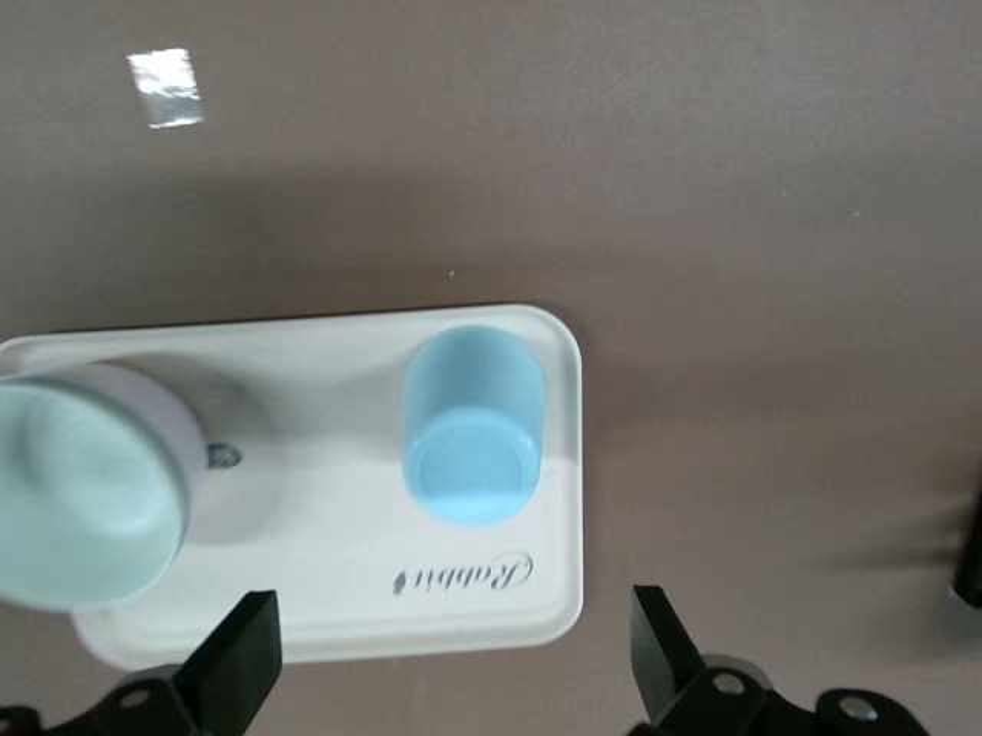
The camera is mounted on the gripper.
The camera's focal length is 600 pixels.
Do the fingers need to come up or go down in the wrist cam's view to aim at the light blue cup at (476, 382)?
(A) up
(B) down
(A) up

What's the sideways correction so the jaws line up with the light blue cup at (476, 382)? (in centimeters)
0.2 cm right

